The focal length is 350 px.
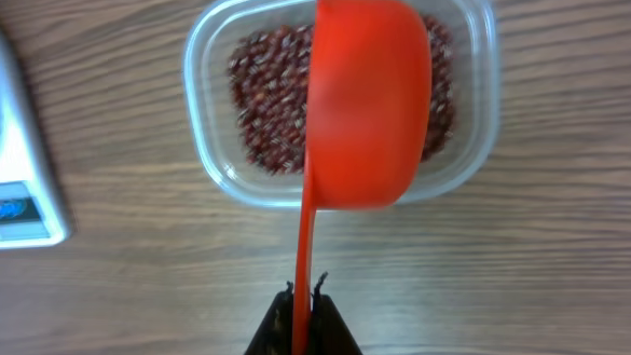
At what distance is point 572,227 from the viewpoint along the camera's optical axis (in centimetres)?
24.3

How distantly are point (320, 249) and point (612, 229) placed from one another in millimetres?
204

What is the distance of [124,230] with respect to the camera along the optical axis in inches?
12.13

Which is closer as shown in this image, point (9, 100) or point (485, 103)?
point (485, 103)

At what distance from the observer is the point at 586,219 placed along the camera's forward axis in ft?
0.787

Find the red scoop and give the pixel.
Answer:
[364, 98]

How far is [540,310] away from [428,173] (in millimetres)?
160

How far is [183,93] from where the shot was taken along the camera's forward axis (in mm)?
269

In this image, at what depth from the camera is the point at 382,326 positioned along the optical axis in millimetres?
286

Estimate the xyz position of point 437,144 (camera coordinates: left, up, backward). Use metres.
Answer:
(-0.071, 0.019, -0.205)

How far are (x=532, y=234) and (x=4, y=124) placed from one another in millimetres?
413

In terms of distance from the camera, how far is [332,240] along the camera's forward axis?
0.276 meters

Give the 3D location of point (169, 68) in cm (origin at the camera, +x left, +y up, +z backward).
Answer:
(11.1, 8.3, -26.7)

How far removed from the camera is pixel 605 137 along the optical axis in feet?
0.743

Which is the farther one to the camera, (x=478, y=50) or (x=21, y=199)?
(x=21, y=199)

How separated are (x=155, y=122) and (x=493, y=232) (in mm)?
271

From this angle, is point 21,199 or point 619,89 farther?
point 21,199

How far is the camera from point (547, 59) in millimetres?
222
